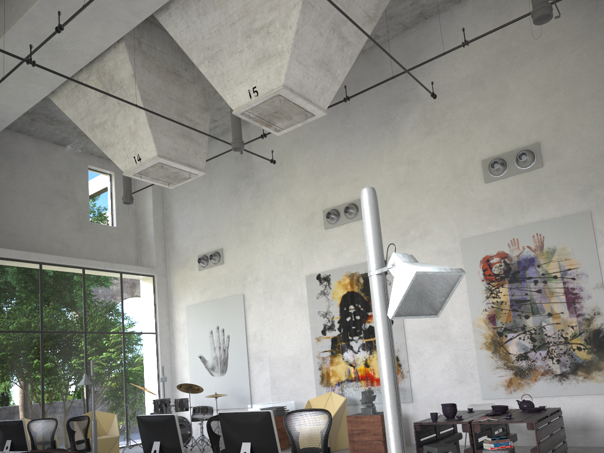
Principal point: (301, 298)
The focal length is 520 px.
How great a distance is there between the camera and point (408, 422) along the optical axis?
1040 cm

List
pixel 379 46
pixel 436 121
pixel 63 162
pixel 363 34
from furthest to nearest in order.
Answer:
pixel 63 162 → pixel 436 121 → pixel 363 34 → pixel 379 46

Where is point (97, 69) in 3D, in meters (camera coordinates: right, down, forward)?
(-3.94, -4.43, 10.00)

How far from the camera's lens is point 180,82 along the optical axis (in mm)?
10420

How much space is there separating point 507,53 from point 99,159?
11592 millimetres

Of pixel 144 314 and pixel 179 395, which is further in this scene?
pixel 144 314

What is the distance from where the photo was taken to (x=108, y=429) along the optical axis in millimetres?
12475

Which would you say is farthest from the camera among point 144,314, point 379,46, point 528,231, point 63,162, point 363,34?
point 144,314

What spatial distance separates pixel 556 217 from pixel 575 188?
0.55 metres

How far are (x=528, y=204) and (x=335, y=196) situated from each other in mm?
4196

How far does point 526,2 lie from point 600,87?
2.24 m

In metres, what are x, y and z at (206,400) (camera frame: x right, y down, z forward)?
(-2.68, 2.86, 14.56)

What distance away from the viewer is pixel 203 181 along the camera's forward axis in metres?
15.3

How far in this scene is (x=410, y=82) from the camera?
1084cm

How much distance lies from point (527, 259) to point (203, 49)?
6.65m

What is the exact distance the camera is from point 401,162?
10852 mm

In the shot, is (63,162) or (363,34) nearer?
(363,34)

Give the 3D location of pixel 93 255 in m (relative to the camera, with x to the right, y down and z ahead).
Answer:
(-6.02, -1.24, 14.96)

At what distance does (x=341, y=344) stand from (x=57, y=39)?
7977mm

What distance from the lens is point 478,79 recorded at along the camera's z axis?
9967 mm

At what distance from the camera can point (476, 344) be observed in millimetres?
9648

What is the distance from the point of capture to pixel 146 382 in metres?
34.5
